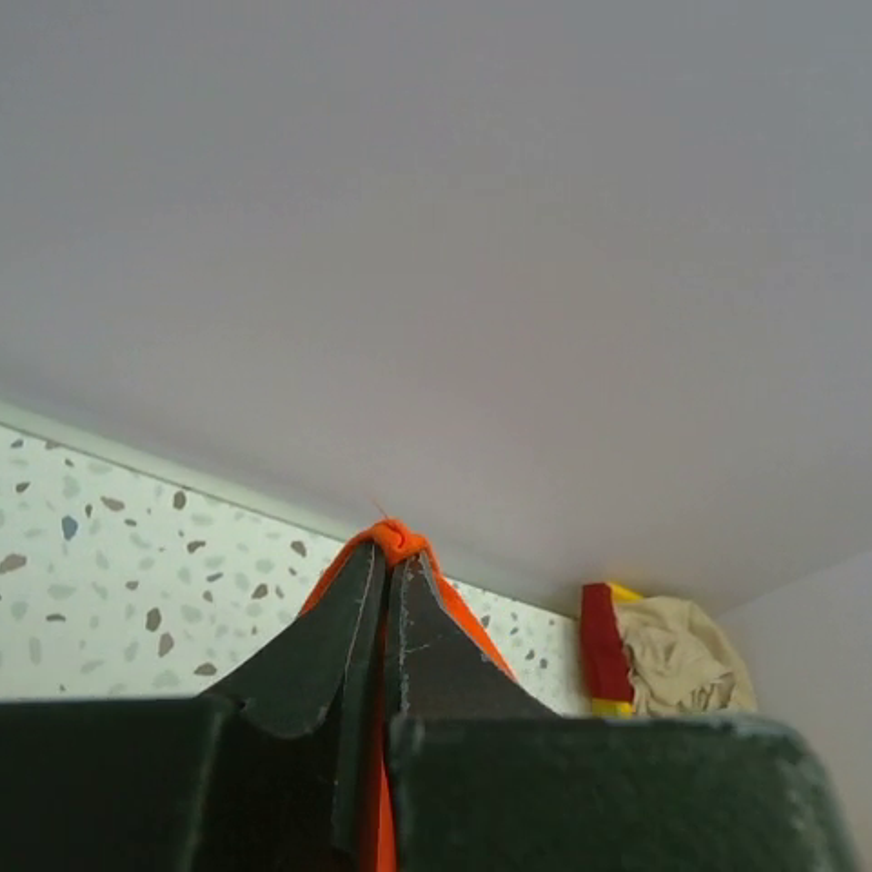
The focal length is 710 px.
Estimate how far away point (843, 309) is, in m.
0.567
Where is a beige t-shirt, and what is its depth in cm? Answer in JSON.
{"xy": [676, 660], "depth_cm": 88.5}
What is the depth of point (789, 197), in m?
0.484
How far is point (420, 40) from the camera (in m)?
0.398
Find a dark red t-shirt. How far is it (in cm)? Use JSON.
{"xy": [600, 640], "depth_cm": 86.0}
